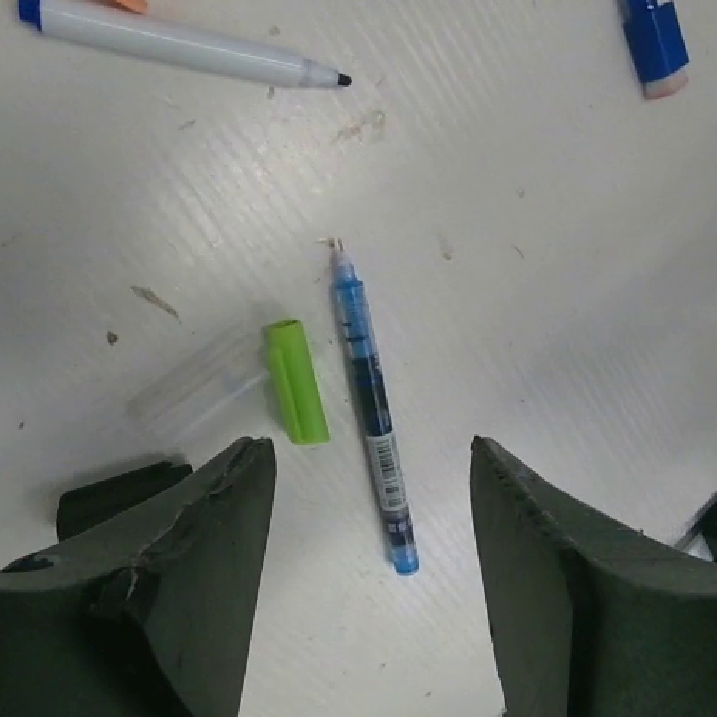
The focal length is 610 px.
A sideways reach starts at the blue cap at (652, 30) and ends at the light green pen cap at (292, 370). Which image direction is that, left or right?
Left
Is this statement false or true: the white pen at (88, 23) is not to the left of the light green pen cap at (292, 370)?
False
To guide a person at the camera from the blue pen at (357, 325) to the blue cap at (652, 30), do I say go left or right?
Right
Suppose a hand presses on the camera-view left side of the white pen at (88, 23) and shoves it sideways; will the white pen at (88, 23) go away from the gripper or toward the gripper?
Toward the gripper
